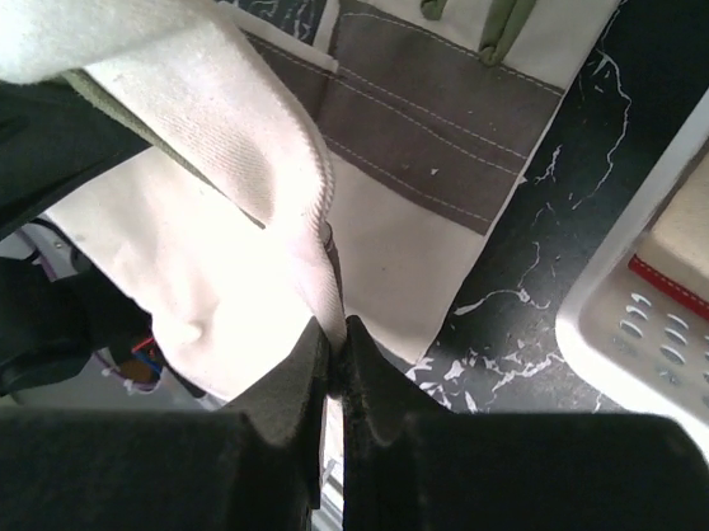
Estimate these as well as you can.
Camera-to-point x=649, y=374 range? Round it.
15 cm.

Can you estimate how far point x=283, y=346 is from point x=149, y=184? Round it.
8 cm.

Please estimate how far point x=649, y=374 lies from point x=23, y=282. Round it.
36 cm.

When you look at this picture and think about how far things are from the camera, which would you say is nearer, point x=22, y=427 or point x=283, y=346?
Point x=22, y=427.

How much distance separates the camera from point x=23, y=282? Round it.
33 cm.

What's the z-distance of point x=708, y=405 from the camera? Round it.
15 cm.

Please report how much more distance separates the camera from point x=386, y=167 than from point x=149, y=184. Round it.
10 cm.

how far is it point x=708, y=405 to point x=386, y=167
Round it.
18 cm.

